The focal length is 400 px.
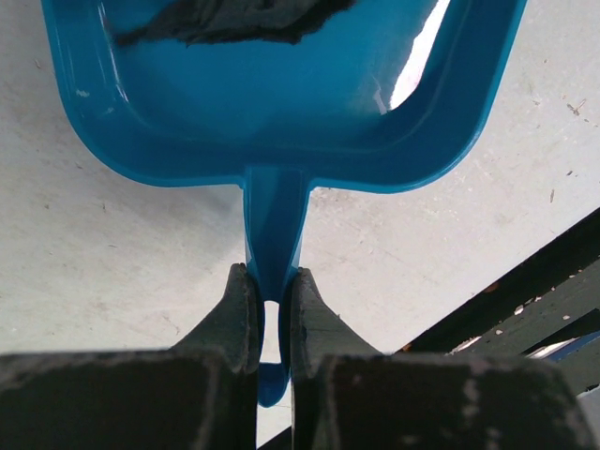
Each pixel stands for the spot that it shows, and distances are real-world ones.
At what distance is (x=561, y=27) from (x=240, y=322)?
0.452ft

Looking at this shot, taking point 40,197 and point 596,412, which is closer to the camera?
point 40,197

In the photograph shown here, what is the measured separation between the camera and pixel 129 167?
0.380ft

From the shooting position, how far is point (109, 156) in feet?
0.37

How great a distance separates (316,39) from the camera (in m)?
0.12

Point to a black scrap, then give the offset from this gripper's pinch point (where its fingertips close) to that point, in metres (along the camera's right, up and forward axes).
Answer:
(232, 19), offset (-0.013, 0.079, -0.032)

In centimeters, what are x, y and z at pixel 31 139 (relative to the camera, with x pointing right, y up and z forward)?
(-8.8, 2.8, 12.7)

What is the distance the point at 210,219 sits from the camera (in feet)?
0.52

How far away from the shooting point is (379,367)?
3.5 centimetres

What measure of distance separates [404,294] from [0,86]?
181 mm

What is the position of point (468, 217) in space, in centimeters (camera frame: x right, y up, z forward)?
(7.3, 0.3, 17.7)

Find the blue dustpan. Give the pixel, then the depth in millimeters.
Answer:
(279, 122), 136 millimeters

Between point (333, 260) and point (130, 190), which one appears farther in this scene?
point (333, 260)

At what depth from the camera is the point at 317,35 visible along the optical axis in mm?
123

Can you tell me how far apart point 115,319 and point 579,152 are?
211 mm

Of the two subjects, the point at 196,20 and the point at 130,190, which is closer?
the point at 196,20

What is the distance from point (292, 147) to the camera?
0.458ft

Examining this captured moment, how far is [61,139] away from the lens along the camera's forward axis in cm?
12.9

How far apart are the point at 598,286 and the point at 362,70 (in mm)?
182
